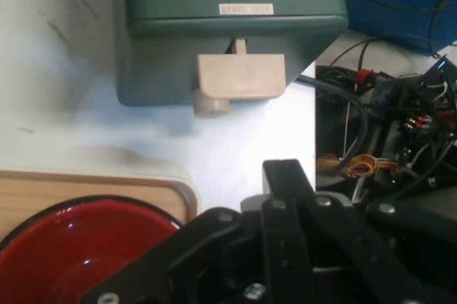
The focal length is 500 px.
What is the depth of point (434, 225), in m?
0.130
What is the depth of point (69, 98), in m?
0.403
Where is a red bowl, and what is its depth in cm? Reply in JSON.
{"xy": [76, 242], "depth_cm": 33.8}
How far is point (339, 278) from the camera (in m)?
0.113
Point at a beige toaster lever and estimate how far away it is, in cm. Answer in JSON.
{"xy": [237, 76], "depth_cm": 27.5}
